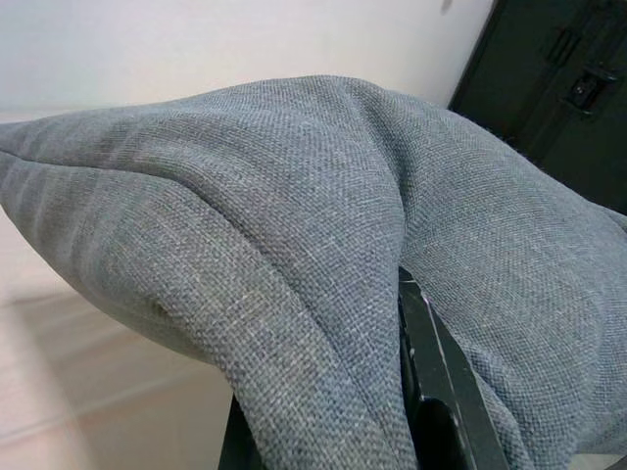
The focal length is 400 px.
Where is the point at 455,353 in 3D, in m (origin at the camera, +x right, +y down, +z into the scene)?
(0.025, 0.021, 0.071)

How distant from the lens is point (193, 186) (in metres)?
0.077

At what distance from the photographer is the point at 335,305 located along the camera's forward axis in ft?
0.210

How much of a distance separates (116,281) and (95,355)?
42.9 centimetres

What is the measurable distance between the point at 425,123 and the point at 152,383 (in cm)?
41.3

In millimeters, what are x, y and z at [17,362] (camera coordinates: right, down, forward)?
(-308, 133, 411)

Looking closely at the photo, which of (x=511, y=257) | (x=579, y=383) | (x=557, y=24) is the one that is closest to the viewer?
(x=579, y=383)

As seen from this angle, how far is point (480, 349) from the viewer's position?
8.5 cm

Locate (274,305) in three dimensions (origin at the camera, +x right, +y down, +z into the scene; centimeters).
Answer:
(-0.6, 1.1, 6.3)

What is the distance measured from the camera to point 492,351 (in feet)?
0.281

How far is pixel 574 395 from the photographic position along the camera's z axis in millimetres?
83

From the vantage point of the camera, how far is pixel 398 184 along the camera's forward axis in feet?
0.370

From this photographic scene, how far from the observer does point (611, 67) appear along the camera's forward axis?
2.908 ft

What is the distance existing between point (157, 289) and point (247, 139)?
3.7 centimetres

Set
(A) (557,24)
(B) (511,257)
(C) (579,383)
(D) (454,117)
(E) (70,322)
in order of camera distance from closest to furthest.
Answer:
(C) (579,383) < (B) (511,257) < (D) (454,117) < (E) (70,322) < (A) (557,24)

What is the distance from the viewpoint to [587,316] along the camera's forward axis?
9.7 centimetres

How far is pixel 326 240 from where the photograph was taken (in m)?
0.070

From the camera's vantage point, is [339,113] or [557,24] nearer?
[339,113]

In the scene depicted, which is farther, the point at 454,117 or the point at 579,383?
the point at 454,117

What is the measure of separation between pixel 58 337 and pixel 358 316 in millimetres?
485

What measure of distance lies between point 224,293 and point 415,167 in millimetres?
74

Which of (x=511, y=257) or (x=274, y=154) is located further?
(x=511, y=257)

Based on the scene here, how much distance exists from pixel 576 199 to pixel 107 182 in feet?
0.507
